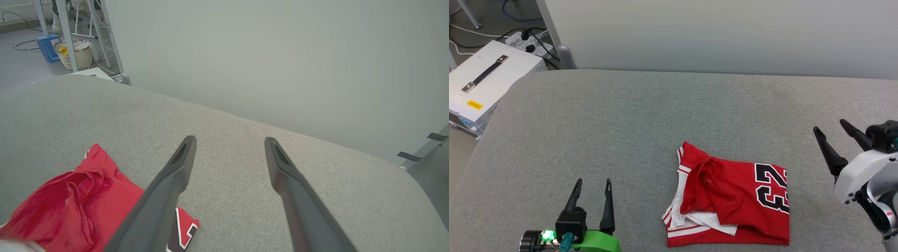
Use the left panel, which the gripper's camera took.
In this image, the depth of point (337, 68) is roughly 426 millimeters.
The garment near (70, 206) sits 183 millimeters from the camera.
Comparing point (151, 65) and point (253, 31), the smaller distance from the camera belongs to point (253, 31).
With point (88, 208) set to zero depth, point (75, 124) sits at 137 millimeters.
